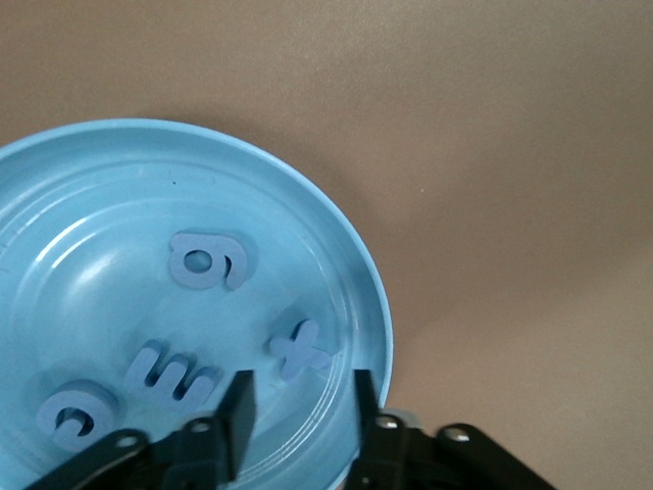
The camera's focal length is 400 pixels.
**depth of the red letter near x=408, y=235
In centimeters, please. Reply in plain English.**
I don't see the red letter anywhere in the frame.

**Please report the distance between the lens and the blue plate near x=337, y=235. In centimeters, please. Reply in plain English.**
The camera sees the blue plate near x=337, y=235 at a depth of 16.7cm.

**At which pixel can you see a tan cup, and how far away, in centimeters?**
I can't spot any tan cup.

